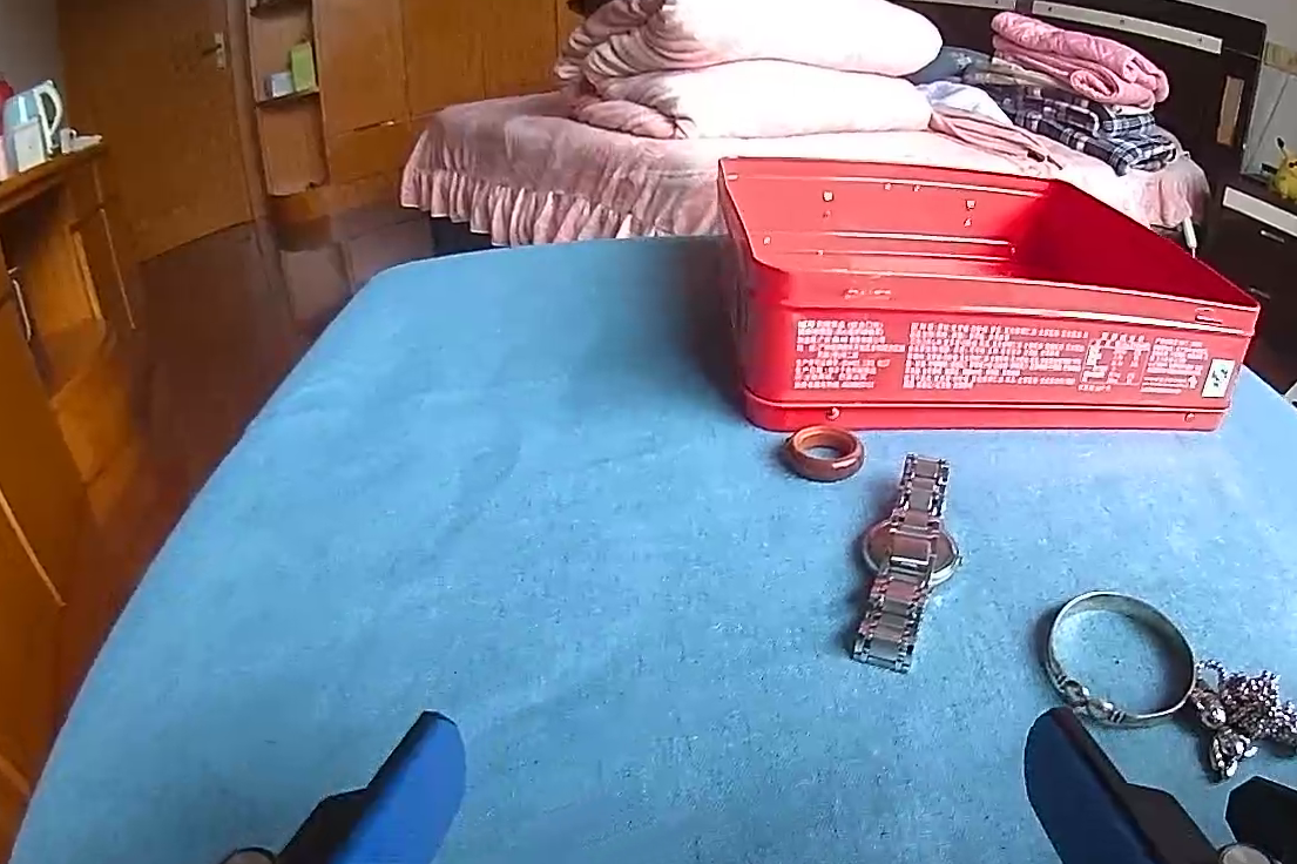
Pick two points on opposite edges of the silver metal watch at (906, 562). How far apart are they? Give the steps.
True size ≈ 2.9 cm
Opposite edges: (861, 542), (944, 580)
Apparent size = √((944 − 861)² + (580 − 542)²) = 91 px
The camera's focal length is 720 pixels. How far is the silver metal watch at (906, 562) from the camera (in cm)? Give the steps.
Distance from the camera = focal length × true size / apparent size = 720 × 2.9 / 91 = 22.9 cm
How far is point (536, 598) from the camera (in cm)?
21.2
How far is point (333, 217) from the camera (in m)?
2.702
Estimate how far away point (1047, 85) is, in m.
1.516
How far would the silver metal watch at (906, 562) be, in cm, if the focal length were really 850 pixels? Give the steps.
Distance from the camera = focal length × true size / apparent size = 850 × 2.9 / 91 = 27.1 cm
